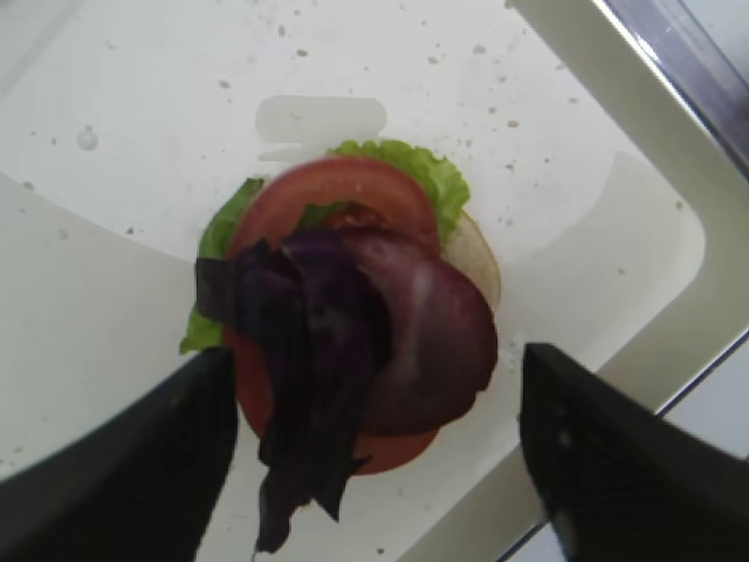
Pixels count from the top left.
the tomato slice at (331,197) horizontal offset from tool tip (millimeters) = left by 12
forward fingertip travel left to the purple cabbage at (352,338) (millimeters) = 15
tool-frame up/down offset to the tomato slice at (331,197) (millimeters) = up by 28
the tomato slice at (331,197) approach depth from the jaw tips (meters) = 0.047
